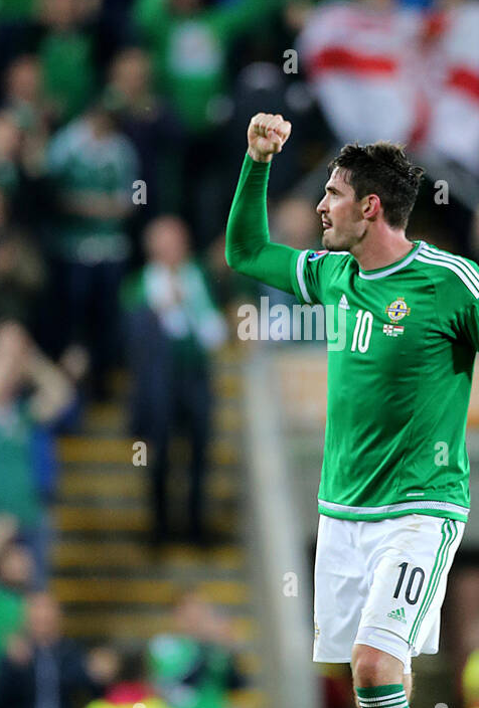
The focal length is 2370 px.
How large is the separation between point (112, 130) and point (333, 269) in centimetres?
731

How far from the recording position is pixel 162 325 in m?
14.5

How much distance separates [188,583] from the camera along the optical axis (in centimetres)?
1483

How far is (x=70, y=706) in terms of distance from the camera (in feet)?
42.6

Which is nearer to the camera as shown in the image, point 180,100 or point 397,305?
point 397,305

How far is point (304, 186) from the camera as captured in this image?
15.2 meters

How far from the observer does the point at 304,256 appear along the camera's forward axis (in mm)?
8164

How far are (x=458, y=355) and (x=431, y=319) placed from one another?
195 millimetres

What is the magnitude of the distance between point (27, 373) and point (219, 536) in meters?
1.58

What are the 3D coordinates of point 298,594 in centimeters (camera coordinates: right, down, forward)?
(35, 145, 1424)

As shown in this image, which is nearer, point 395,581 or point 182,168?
point 395,581

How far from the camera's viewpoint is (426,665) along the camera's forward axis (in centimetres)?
1451

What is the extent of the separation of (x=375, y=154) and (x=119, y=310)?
7200 millimetres

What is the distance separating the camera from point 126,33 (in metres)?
15.8

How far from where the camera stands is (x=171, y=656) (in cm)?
1341

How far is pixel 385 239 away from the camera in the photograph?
7.83 m

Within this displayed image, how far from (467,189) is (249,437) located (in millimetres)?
2174

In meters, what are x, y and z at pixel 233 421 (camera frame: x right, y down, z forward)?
(-0.04, 0.44, 15.53)

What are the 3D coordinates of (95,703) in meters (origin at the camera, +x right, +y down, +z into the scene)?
(-0.78, 1.90, 12.87)

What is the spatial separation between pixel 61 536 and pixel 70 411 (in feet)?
2.73

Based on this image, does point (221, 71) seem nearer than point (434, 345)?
No
